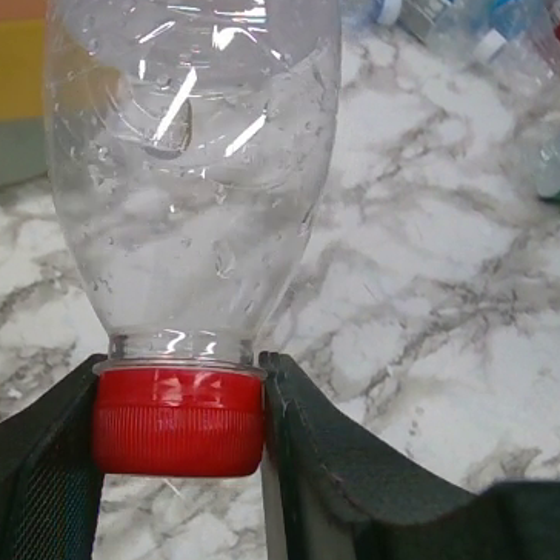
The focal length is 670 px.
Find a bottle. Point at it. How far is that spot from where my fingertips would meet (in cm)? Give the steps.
Where the fingertips would meet: pixel (184, 367), depth ≈ 14.9 cm
Bottle: pixel (194, 33), depth ≈ 11.5 cm
Forward = object depth − fingertip depth = 11.5 − 14.9 = -3.4 cm
Right of the fingertips ≈ 0.3 cm
Down from the fingertips ≈ -6.2 cm
Straight-line distance = √(forward² + right² + down²) = √((-3.4)² + 0.3² + (-6.2)²) = 7.1 cm
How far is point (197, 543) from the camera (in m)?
0.434
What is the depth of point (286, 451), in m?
0.097
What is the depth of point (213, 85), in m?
0.114
